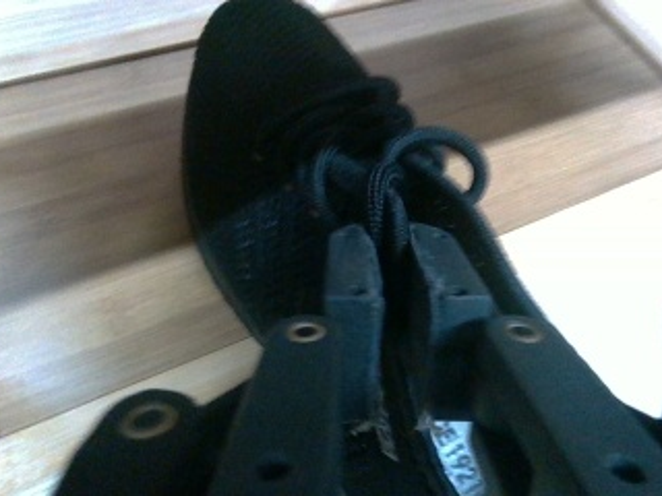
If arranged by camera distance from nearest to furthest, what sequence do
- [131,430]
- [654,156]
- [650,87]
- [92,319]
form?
1. [131,430]
2. [92,319]
3. [654,156]
4. [650,87]

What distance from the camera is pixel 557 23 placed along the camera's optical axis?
0.323m

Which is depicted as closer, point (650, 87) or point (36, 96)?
point (36, 96)

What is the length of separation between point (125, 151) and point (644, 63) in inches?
13.74

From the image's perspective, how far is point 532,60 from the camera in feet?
0.991

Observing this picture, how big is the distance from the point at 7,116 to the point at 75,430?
0.175 metres

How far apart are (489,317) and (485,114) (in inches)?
9.06

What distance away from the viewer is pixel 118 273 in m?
0.209

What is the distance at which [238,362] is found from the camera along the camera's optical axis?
19.1 centimetres

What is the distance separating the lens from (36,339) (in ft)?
0.632

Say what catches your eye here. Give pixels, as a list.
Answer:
- shoe (259, 125)

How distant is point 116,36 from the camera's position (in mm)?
278

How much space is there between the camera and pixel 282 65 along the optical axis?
0.167 metres

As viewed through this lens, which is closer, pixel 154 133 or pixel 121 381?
pixel 121 381

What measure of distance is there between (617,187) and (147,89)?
28.0 centimetres

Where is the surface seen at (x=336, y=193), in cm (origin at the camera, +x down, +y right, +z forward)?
(-1.5, 0.2, 12.7)

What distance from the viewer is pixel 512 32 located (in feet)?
1.031

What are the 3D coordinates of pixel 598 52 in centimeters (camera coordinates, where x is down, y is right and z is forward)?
(-13.9, 19.1, 31.2)
